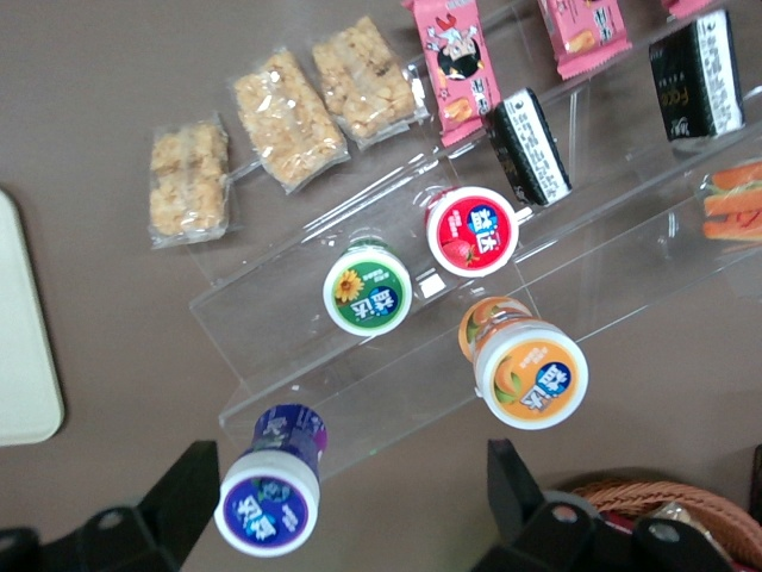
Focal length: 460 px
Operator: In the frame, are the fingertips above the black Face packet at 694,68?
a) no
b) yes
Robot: a) no
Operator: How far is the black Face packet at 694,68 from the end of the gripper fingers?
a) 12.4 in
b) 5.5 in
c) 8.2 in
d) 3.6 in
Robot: a) 12.4 in
